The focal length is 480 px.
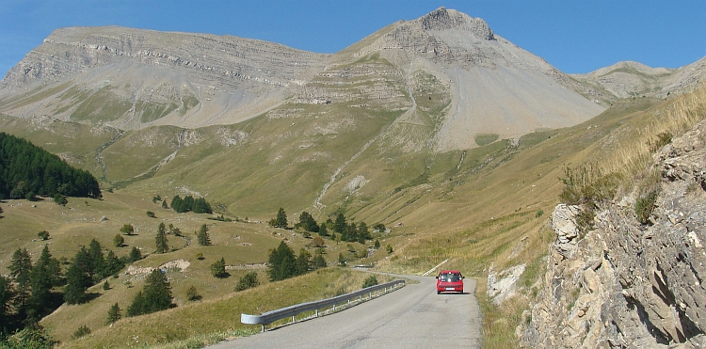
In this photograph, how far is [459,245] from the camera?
61375 millimetres

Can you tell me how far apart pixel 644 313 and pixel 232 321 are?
2668 cm

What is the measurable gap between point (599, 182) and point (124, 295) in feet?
219

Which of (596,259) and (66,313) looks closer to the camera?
(596,259)

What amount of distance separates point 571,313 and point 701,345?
161 inches

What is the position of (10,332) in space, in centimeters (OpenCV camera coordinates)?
(-3973, 1836, 5578)

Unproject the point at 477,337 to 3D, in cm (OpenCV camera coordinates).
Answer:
(407, 531, 1567)

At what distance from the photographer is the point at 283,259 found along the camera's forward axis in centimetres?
7312

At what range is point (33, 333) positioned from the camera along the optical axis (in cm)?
2747

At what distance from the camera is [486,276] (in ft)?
149

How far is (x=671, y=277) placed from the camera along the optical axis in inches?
228

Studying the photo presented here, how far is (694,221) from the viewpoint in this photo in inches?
225

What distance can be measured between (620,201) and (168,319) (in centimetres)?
2736

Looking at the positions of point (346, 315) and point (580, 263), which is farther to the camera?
point (346, 315)

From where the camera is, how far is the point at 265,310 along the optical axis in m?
32.2

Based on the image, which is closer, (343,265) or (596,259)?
(596,259)

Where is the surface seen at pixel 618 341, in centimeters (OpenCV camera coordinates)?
(396, 250, 716)

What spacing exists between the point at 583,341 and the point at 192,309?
27951 mm

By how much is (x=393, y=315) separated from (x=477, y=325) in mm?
4690

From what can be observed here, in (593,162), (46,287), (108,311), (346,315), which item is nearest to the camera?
(593,162)

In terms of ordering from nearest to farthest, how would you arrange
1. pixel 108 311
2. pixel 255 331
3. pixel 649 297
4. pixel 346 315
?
1. pixel 649 297
2. pixel 255 331
3. pixel 346 315
4. pixel 108 311

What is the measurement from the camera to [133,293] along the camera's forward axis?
211ft

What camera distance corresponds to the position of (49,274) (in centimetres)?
6881
